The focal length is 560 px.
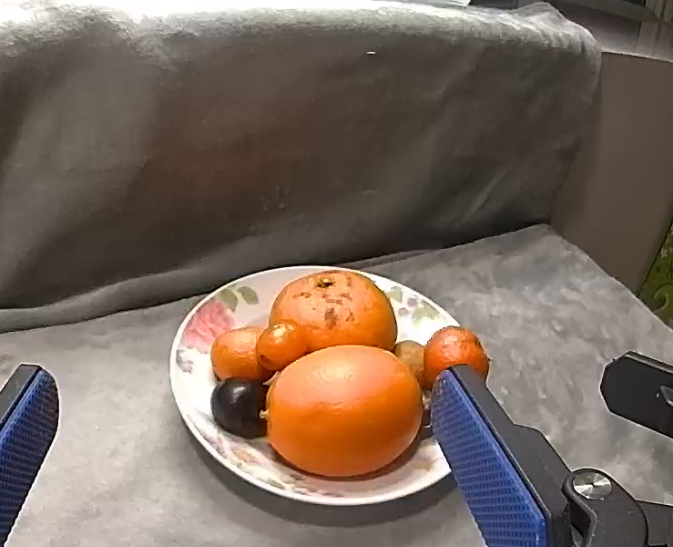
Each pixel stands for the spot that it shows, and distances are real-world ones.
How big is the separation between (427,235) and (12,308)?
1.098 ft

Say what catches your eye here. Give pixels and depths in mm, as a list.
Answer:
- blanket-covered ledge (75, 126): 286 mm
- floral plate (198, 345): 314 mm

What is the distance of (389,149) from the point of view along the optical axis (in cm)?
41.1

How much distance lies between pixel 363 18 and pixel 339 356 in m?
0.223

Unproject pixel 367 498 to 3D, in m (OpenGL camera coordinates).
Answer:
(0.017, -0.103, -0.244)

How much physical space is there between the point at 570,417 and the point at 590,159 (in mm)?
328

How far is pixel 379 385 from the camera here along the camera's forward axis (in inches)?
10.05

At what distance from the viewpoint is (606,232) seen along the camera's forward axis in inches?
26.20

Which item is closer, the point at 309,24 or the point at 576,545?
the point at 576,545

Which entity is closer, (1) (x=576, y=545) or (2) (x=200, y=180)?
(1) (x=576, y=545)

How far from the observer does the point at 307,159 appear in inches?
15.02

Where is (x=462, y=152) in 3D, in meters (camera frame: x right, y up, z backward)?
(0.104, 0.096, -0.443)

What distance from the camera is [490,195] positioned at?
0.486m

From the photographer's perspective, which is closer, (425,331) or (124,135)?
(124,135)

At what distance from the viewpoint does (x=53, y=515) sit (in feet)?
0.756

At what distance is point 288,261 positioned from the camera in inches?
16.71

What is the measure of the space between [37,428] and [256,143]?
27.7 cm

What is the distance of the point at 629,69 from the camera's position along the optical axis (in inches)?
20.25
